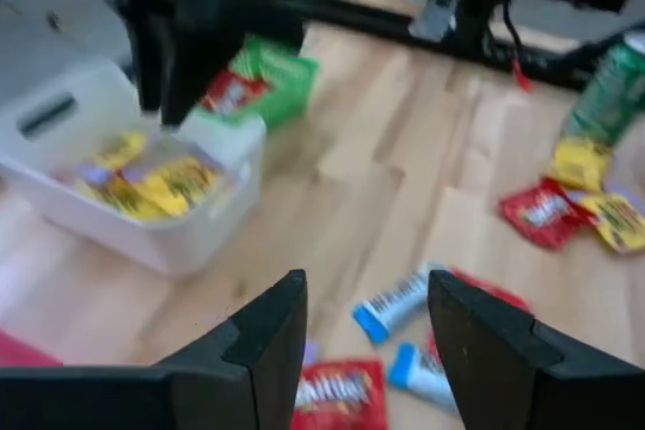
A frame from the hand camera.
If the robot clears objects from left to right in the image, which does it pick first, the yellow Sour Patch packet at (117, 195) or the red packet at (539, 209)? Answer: the yellow Sour Patch packet
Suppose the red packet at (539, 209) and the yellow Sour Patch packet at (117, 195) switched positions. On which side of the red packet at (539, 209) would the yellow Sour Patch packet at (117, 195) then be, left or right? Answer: right
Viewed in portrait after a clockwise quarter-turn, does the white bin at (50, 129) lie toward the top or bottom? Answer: top
